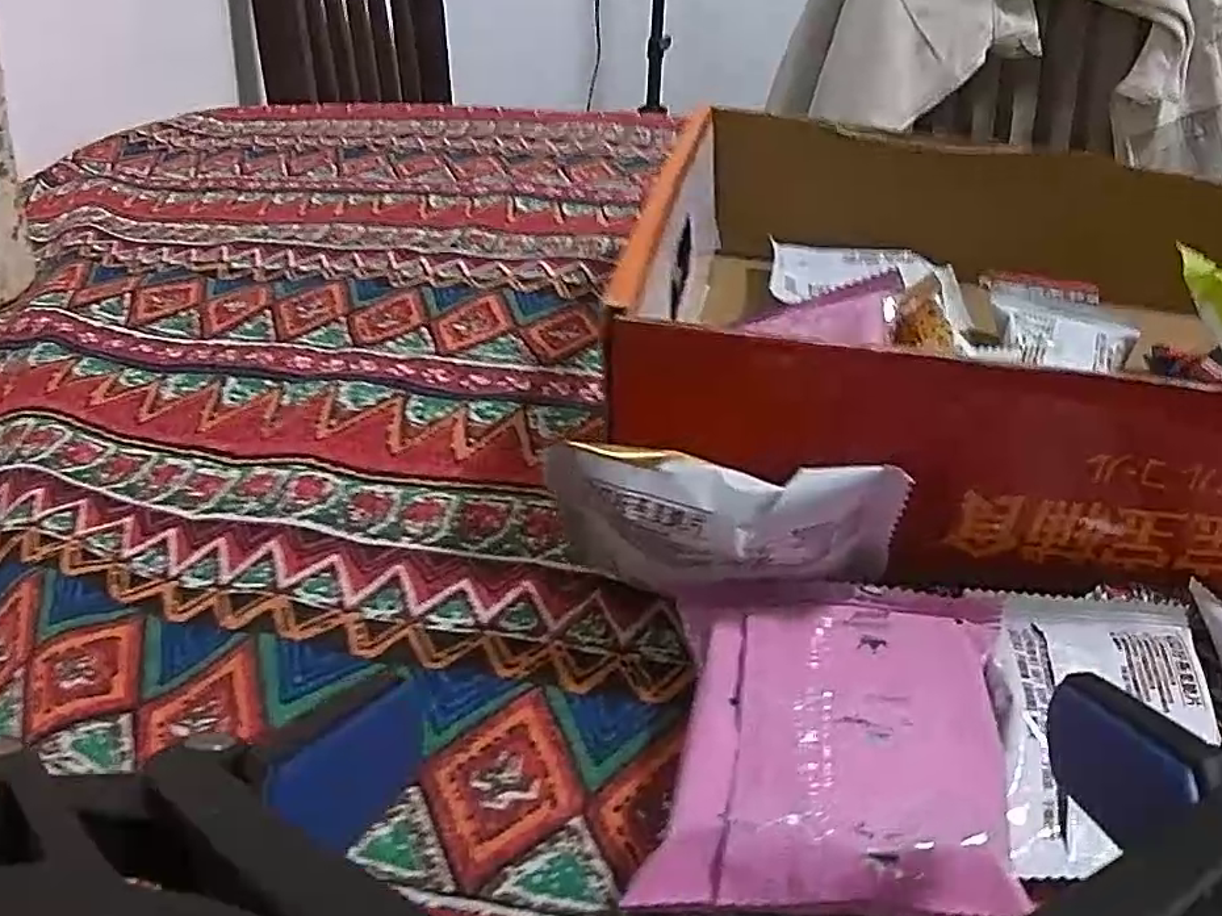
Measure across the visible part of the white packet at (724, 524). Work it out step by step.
Real size ≈ 7.3 cm
Edge pixels: (561, 513), (890, 537)
Size in pixels = √((890 − 561)² + (537 − 513)²) = 330 px
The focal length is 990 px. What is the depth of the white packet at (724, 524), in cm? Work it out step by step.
Distance = focal length × real size ÷ size in pixels = 990 × 7.3 ÷ 330 = 21.9 cm
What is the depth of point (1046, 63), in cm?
112.3
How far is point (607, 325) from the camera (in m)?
0.223
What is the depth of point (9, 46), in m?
0.464
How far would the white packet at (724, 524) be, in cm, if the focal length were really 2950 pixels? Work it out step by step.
Distance = focal length × real size ÷ size in pixels = 2950 × 7.3 ÷ 330 = 65.3 cm
